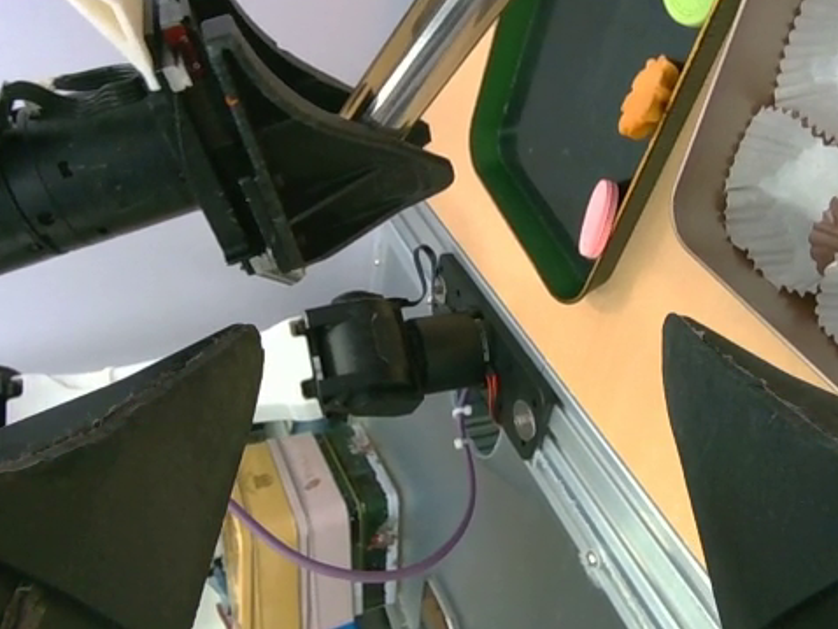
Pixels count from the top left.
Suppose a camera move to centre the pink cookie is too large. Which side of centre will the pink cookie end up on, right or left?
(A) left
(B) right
A
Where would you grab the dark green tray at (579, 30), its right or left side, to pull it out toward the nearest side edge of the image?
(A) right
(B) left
A
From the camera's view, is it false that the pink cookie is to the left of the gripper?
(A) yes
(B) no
A
